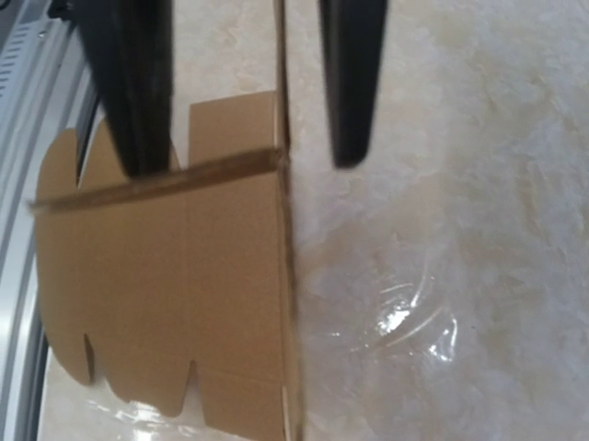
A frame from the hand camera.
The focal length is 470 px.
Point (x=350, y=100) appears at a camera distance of 0.07 metres.
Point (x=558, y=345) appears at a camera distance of 0.31 metres.
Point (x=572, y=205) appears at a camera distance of 0.35 metres.
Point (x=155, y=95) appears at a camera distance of 0.08 metres.
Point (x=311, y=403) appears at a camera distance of 0.31 metres.
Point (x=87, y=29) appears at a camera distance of 0.07 metres.
